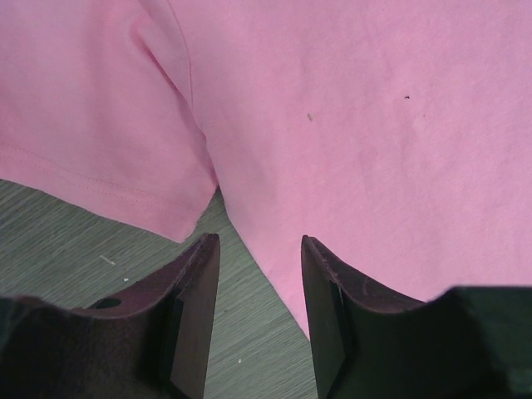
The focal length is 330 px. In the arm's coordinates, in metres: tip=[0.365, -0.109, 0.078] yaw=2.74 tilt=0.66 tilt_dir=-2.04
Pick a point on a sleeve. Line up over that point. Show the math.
Sleeve: at (100, 133)
Spot straight below the gripper: (255, 209)
Offset right in the picture ≈ -0.091 m
Offset up in the picture ≈ 0.047 m
Picture right, in the arm's axes = (cos(yaw), sin(yaw)) = (cos(2.74), sin(2.74)) = (-0.920, 0.391)
Picture up, in the arm's axes = (-sin(yaw), cos(yaw)) = (-0.391, -0.920)
Move = offset right × picture right + offset up × picture up = -0.091 × (-0.920, 0.391) + 0.047 × (-0.391, -0.920) = (0.065, -0.079) m
Target = tip + move = (0.365, -0.109) + (0.065, -0.079) = (0.430, -0.188) m
Length of the move = √(0.065² + (-0.079)²) = 0.102 m
Lined up to begin with (within 0.02 m)? 0.102 ≥ 0.02, so no
